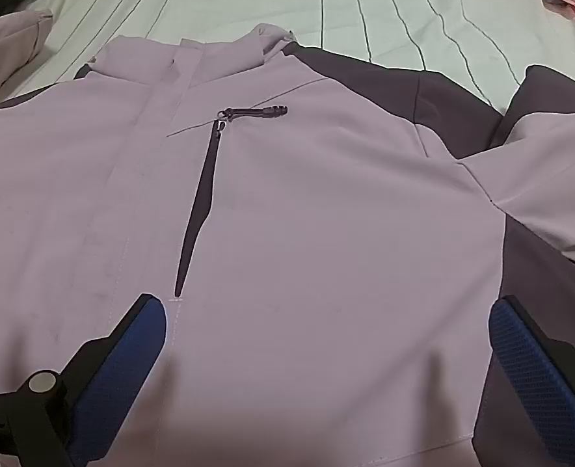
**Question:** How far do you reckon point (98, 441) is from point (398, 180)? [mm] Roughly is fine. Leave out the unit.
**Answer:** 196

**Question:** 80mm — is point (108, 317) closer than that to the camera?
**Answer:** no

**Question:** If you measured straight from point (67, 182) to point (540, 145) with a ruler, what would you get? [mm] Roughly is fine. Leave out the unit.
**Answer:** 302

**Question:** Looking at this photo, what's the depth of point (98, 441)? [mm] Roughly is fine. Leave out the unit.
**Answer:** 74

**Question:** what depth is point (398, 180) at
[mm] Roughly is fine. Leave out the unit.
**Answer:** 220

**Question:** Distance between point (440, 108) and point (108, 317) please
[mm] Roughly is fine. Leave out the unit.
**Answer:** 264

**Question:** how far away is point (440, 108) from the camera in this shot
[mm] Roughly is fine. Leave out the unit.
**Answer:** 276

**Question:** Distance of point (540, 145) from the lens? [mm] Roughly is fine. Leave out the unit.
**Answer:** 200

